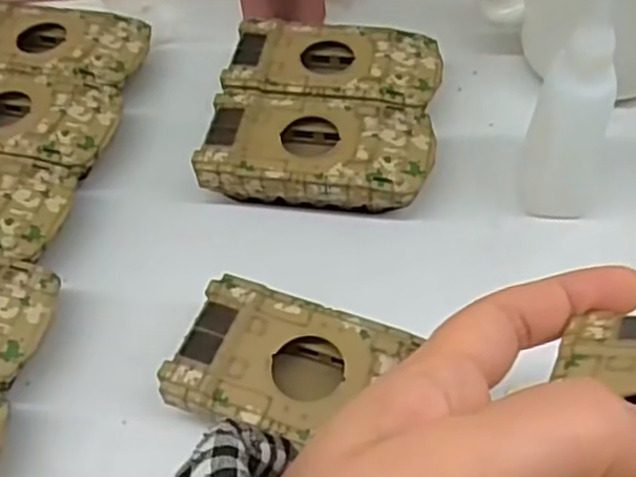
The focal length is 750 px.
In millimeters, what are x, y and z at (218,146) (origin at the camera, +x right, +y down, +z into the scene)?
(-42, -39, 317)

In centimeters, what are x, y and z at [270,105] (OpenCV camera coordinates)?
(-2.1, -5.9, 33.1)

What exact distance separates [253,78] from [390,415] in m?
0.218

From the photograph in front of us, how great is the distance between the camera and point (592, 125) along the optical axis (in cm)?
27.5

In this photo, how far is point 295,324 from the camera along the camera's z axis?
0.865 ft

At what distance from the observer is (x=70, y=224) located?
0.309 metres

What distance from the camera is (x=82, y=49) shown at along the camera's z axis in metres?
0.366

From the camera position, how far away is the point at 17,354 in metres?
0.268

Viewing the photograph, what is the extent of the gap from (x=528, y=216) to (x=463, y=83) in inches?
3.45

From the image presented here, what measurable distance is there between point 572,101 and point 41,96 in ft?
0.761

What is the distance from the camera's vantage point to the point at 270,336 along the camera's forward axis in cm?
26.1

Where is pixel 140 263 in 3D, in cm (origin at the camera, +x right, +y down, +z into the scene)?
(-7.3, 1.0, 30.9)

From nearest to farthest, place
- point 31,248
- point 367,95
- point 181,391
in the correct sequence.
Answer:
point 181,391, point 31,248, point 367,95

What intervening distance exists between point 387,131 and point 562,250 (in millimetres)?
88

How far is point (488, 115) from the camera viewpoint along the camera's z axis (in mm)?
352

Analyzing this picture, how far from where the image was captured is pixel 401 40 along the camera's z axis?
354 mm

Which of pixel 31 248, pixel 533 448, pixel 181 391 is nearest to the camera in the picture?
pixel 533 448

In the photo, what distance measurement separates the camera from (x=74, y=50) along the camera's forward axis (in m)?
0.365

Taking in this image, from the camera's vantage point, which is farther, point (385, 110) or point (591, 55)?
point (385, 110)

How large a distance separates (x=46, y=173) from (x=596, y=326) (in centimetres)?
23.0

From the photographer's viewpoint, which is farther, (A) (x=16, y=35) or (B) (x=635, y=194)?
(A) (x=16, y=35)

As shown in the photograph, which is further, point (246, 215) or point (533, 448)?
point (246, 215)

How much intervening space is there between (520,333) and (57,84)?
249 millimetres
